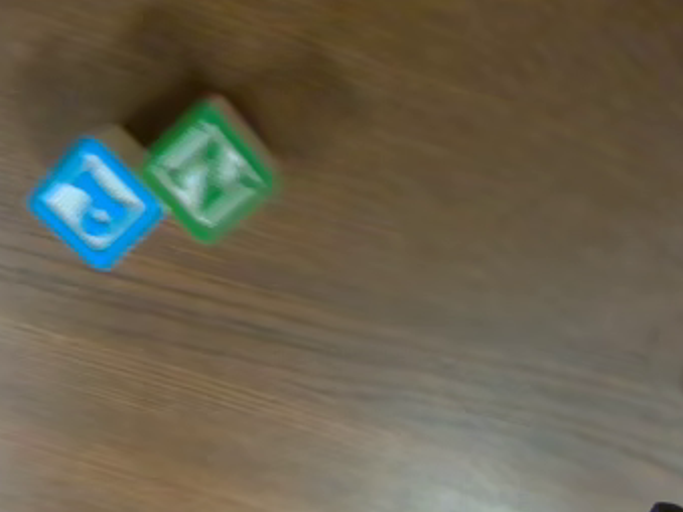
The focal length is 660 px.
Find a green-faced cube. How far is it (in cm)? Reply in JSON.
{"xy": [212, 170], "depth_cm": 18.8}
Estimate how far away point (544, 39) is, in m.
0.198
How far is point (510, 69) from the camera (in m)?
0.202
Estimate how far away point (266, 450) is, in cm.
26.3
